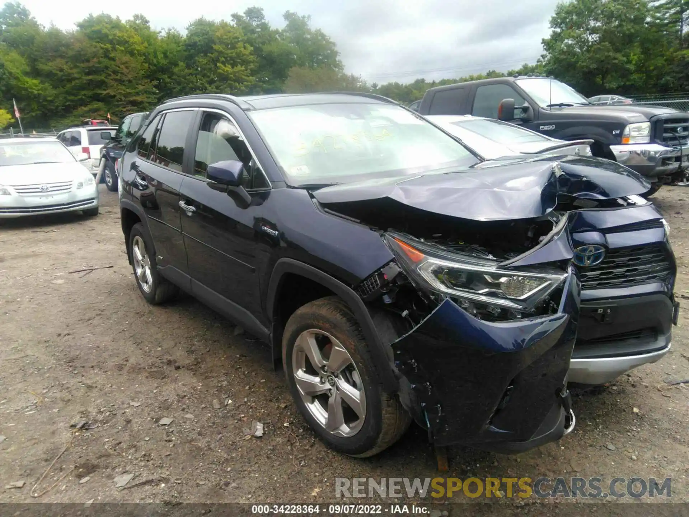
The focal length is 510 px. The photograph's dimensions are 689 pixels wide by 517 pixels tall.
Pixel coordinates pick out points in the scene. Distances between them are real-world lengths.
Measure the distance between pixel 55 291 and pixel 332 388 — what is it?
4319 mm

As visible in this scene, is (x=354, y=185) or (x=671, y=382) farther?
(x=671, y=382)

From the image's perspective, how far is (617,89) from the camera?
41438 millimetres

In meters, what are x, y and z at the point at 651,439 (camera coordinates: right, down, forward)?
(1.66, 0.98, 2.77)

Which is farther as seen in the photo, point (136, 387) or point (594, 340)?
point (136, 387)

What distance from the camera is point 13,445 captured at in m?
2.88

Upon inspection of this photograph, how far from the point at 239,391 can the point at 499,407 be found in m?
1.91

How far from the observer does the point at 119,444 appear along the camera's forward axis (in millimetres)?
2859

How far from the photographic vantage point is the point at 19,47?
5556 centimetres

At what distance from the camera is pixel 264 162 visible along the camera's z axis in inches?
119

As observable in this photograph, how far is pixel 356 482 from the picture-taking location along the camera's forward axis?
8.20 feet

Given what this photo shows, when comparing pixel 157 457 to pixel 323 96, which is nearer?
pixel 157 457

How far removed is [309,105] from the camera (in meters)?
3.64

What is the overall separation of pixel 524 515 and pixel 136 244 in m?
4.14

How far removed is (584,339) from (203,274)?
8.19 feet

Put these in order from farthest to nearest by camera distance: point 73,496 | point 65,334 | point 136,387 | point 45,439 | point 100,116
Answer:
point 100,116 > point 65,334 > point 136,387 > point 45,439 > point 73,496

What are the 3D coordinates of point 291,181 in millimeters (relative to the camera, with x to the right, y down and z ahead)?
(-299, -437, 2900)

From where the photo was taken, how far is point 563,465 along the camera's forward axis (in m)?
2.58

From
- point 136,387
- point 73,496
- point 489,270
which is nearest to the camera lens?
point 489,270

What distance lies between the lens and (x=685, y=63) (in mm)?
36594

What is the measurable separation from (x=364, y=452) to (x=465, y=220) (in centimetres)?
125

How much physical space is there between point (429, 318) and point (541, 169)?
107 cm

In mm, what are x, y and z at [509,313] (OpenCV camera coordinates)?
(640, 213, 1986)
